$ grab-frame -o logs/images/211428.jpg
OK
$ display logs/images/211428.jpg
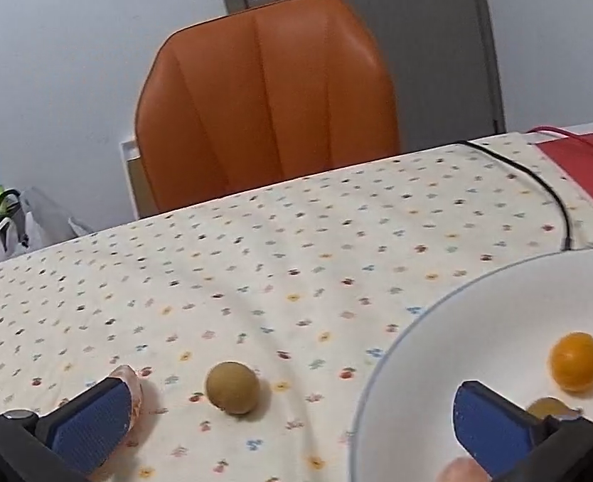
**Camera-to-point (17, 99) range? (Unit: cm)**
177.5

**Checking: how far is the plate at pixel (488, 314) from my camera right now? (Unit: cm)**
22.9

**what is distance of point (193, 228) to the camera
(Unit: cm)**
47.8

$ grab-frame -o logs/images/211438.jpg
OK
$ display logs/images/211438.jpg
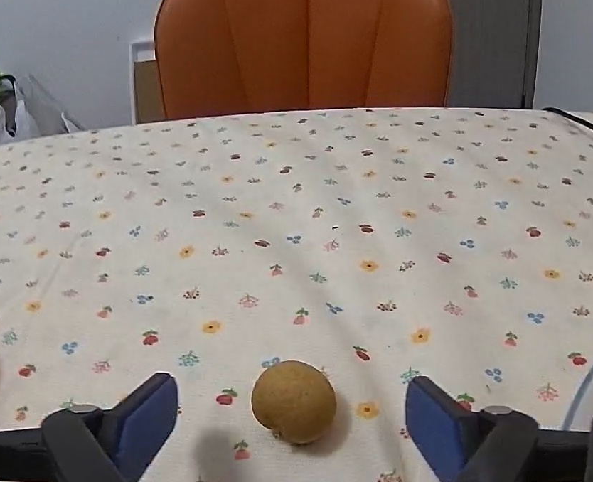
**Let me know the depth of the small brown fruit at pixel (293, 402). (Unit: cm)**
15.9

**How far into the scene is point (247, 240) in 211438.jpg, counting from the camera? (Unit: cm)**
25.7

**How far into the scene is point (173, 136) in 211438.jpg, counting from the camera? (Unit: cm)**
39.8

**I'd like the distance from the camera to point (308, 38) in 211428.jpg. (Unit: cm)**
90.5

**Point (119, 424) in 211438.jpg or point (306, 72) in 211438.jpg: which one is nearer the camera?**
point (119, 424) in 211438.jpg

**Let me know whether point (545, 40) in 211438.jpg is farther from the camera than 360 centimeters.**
No

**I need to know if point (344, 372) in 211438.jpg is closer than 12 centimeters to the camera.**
No

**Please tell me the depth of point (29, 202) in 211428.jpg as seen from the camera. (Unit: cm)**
171.4

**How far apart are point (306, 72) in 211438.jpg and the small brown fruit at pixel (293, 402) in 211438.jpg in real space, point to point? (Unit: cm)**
78.9

